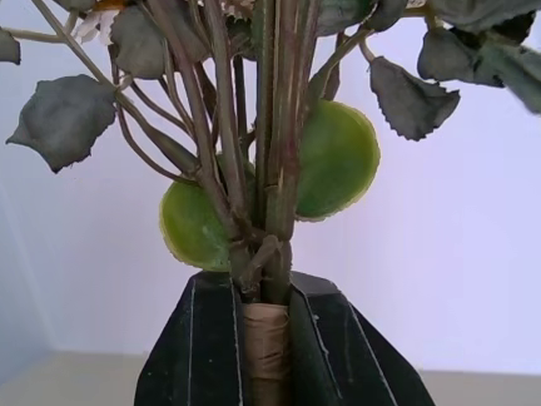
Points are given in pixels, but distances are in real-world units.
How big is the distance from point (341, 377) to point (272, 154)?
40 mm

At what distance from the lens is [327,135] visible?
11.0 cm

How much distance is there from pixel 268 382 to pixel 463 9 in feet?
0.27

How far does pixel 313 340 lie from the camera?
7.1 cm

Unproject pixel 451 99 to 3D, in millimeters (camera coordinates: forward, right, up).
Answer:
(125, 43, 25)

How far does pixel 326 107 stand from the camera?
0.369 feet

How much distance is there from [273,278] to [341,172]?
3.4cm

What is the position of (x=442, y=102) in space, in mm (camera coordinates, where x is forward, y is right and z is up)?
(125, 41, 24)

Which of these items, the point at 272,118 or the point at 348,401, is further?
the point at 272,118

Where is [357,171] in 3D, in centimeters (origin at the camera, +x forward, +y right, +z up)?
(11.3, 1.9, 0.7)

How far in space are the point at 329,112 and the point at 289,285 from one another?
0.142 ft

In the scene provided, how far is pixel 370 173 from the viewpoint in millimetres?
117

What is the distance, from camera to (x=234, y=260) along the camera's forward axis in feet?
0.29

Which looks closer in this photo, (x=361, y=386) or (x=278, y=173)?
(x=361, y=386)

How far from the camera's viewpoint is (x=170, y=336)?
0.233 feet

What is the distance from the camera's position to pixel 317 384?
6.7 centimetres

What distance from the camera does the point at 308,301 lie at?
8.0cm

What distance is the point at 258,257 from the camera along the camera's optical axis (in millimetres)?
86

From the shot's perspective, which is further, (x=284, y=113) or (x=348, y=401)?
(x=284, y=113)

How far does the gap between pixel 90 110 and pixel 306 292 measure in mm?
65
